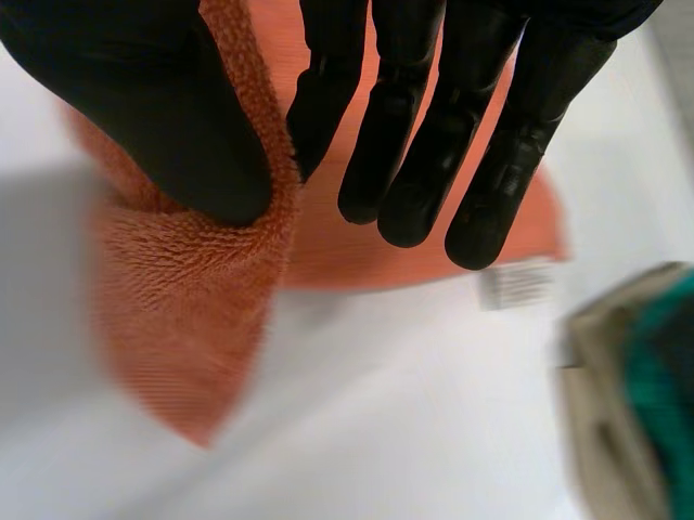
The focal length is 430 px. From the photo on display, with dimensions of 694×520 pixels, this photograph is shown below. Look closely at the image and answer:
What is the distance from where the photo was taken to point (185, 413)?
0.16 m

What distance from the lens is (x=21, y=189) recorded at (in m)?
0.14

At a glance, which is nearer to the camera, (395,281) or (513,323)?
(395,281)

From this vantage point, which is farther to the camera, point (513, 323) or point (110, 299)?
point (513, 323)

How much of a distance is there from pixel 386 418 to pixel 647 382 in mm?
170

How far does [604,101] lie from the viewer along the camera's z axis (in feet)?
1.43

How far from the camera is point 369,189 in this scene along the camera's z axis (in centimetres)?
13.5

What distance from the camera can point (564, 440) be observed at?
0.29m

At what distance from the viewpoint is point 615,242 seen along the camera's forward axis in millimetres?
387

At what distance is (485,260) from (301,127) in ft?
0.23

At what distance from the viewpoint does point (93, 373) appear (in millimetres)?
146

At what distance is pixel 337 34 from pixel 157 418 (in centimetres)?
14.5

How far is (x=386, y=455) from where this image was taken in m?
0.21

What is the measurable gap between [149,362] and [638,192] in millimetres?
487

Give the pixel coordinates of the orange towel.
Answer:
(194, 294)

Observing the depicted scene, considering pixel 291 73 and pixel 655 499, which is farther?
pixel 655 499

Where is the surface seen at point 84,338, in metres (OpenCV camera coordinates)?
(-0.090, 0.028, 0.147)

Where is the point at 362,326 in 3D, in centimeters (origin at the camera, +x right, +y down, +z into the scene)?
(1.0, 3.5, 21.4)
